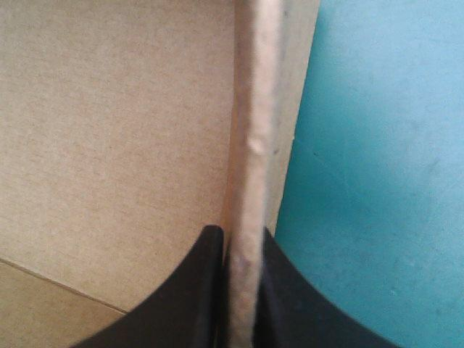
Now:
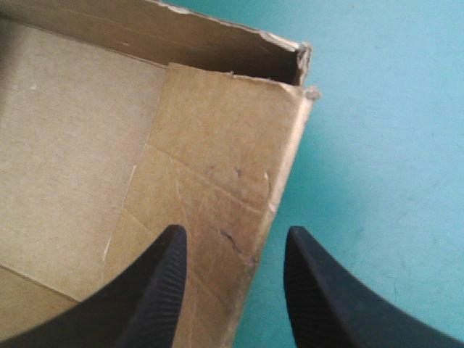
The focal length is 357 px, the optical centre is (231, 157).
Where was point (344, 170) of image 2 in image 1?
[393, 82]
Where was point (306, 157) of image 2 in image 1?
[336, 75]
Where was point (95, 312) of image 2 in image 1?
on the gripper
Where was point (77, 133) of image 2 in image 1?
[51, 95]
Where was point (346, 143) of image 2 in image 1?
[391, 44]
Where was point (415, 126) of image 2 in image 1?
out of view
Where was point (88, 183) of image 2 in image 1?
[73, 153]
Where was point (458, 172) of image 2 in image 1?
out of view
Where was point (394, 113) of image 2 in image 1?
out of view
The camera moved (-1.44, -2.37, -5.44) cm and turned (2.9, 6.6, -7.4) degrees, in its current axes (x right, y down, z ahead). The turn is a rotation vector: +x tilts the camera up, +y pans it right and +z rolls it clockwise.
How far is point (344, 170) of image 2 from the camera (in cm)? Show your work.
Match in image 1: (393, 82)
Lens distortion: small
With the camera's turn undone = (393, 82) rotated by (-2.9, -6.6, 7.4) degrees = (351, 121)
Disparity in y = 121 - 170 = -49 px
Pixels from centre = 121 - 157 = -36 px
Depth = (focal length * move down - pixels from centre * move ahead) / disparity = (357 * (-2.37) - (-36) * (-5.44)) / (-49) = (-846.09 - 195.84) / (-49) = -1041.93 / (-49) = 21.3 cm
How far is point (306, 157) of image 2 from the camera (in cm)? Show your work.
Match in image 1: (336, 75)
Lens distortion: small
With the camera's turn undone = (336, 75) rotated by (-2.9, -6.6, 7.4) degrees = (300, 107)
Disparity in y = 107 - 157 = -50 px
Pixels from centre = 107 - 157 = -50 px
Depth = (focal length * move down - pixels from centre * move ahead) / disparity = (357 * (-2.37) - (-50) * (-5.44)) / (-50) = (-846.09 - 272) / (-50) = -1118.09 / (-50) = 22.4 cm
